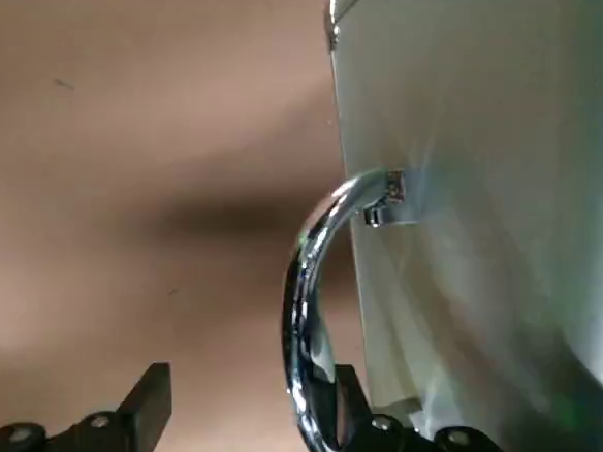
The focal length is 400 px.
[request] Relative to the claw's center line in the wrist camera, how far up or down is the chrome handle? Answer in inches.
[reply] A correction of 2.9 in up.
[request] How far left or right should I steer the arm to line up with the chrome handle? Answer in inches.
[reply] 1.7 in to the right to line up with the chrome handle.
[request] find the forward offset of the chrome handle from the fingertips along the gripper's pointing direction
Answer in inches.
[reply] 0.3 in.
